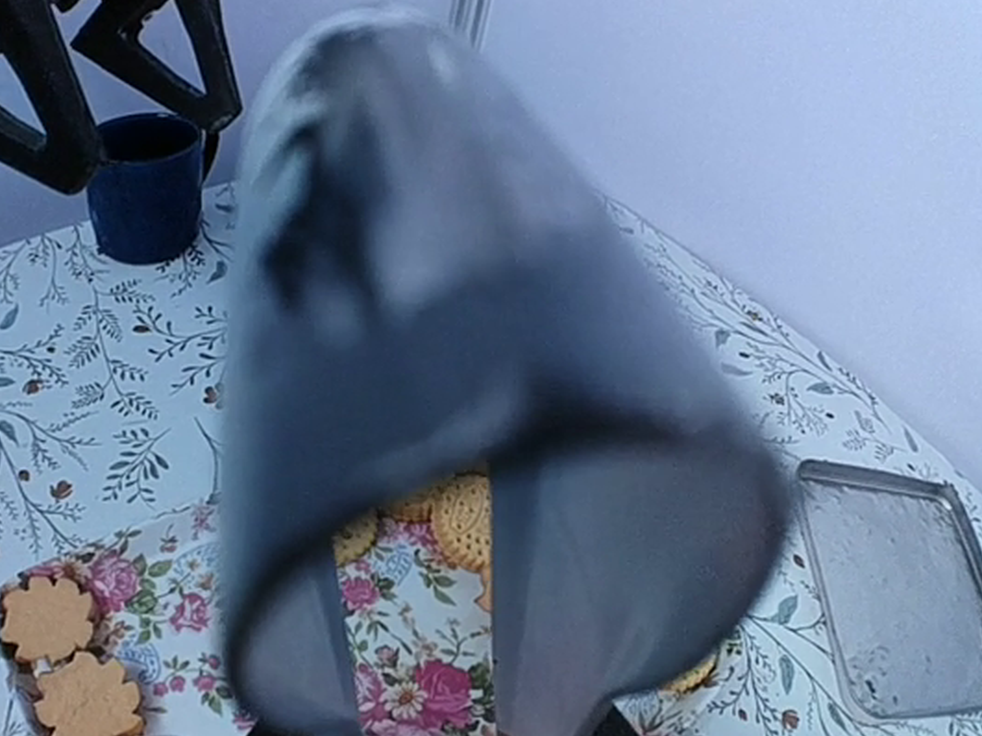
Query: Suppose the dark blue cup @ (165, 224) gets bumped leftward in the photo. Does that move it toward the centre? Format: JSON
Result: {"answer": "no"}
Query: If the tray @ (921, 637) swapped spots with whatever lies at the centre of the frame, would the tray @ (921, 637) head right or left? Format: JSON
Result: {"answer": "left"}
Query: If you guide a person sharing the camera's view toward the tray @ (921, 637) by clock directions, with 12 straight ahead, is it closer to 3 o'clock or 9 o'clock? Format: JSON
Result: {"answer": "3 o'clock"}
